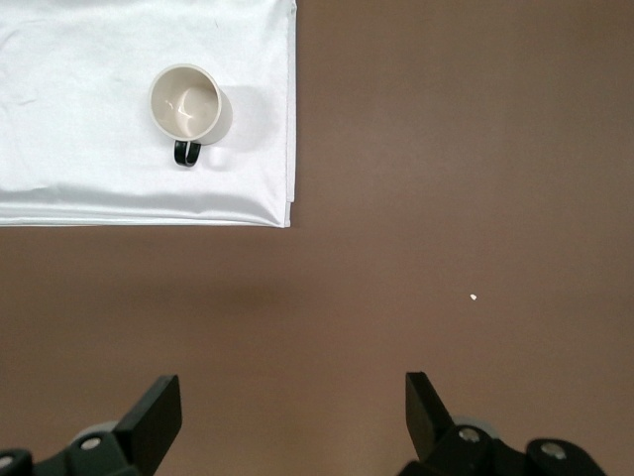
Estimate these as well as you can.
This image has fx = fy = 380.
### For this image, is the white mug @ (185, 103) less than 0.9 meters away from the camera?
Yes.

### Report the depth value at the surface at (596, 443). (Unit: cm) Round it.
Roughly 61 centimeters.

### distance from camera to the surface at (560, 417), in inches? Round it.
Depth: 24 inches.

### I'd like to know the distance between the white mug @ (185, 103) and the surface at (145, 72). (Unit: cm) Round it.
Looks like 7 centimeters.

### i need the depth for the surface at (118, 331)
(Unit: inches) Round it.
Approximately 24 inches.

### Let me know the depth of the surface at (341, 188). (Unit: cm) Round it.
Maybe 57 centimeters.

